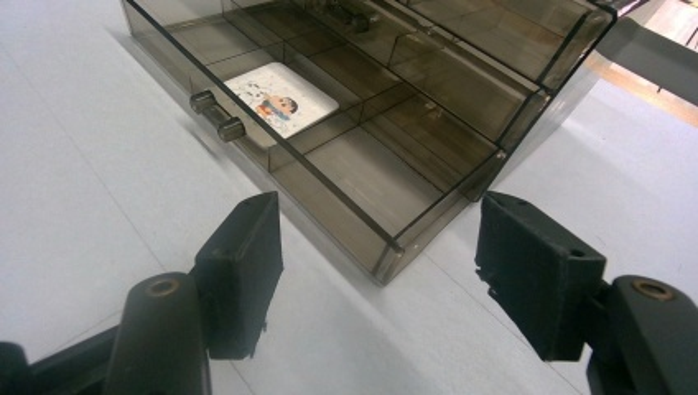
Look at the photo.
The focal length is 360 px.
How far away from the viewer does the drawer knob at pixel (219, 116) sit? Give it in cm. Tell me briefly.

Its depth is about 17.6 cm.

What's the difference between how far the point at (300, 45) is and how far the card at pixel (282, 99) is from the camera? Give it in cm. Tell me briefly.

I'd say 5.2 cm.

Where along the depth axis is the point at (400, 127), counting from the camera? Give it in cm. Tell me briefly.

Estimated at 22.5 cm.

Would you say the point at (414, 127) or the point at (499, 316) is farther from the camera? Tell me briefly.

The point at (414, 127) is farther.

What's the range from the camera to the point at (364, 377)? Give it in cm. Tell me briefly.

Approximately 13.1 cm.

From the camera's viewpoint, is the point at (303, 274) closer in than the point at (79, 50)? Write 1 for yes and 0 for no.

1

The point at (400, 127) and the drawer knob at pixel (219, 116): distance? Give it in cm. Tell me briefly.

My estimate is 10.8 cm.

